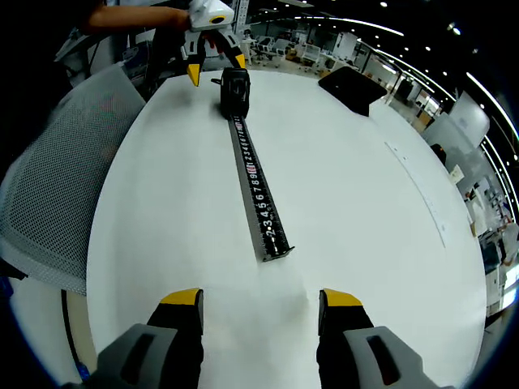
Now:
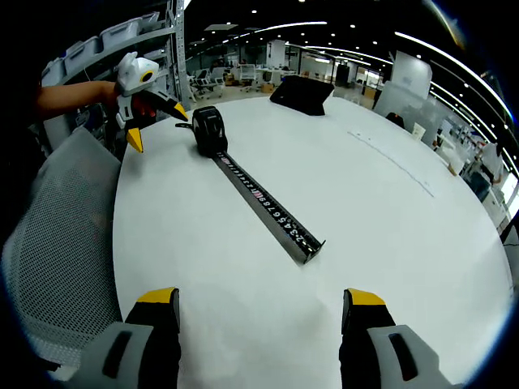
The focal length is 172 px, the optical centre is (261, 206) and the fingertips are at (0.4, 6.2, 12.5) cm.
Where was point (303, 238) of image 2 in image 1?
[274, 234]
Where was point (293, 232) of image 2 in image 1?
[267, 224]
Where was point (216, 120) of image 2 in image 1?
[242, 83]
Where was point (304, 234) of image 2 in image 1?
[277, 230]
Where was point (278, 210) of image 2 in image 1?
[263, 193]
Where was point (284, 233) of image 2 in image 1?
[256, 221]
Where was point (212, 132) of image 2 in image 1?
[234, 94]
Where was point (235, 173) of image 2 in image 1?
[240, 141]
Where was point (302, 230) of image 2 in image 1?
[277, 225]
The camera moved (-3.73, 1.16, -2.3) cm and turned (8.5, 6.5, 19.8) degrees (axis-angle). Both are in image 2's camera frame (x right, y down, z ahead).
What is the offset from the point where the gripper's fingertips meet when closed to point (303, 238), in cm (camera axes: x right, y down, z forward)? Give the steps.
In image 1: (274, 234)
Lens distortion: small
Without the rotation = (274, 234) rotated by (-8.5, -6.5, -19.8) degrees = (268, 257)
Disparity in x = 268 - 303 = -35 px
Pixels from centre = 268 - 261 = 7 px
Depth = (focal length * move right - pixels from centre * move ahead) / disparity = (172 * (-3.73) - 7 * (-2.3)) / (-35) = (-641.56 - (-16.1)) / (-35) = -625.46 / (-35) = 17.9 cm
Right of the camera ≈ 4.6 cm
Down from the camera ≈ 3.4 cm
Offset = (right, down, depth) - fingertips = (4.6, 3.4, 17.9) - (0.4, 6.2, 12.5) = (4.2, -2.8, 5.4) cm
Between the fingers? no
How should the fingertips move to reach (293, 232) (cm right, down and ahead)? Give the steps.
In image 1: (267, 224)
Lens distortion: small
Without the rotation = (267, 224) rotated by (-8.5, -6.5, -19.8) degrees = (258, 250)
Disparity in x = 258 - 293 = -35 px
Pixels from centre = 258 - 261 = -3 px
Depth = (focal length * move right - pixels from centre * move ahead) / disparity = (172 * (-3.73) - (-3) * (-2.3)) / (-35) = (-641.56 - 6.9) / (-35) = -648.46 / (-35) = 18.5 cm
Right of the camera ≈ 3.6 cm
Down from the camera ≈ 2.9 cm
Offset = (right, down, depth) - fingertips = (3.6, 2.9, 18.5) - (0.4, 6.2, 12.5) = (3.2, -3.3, 6.0) cm
Between the fingers? no
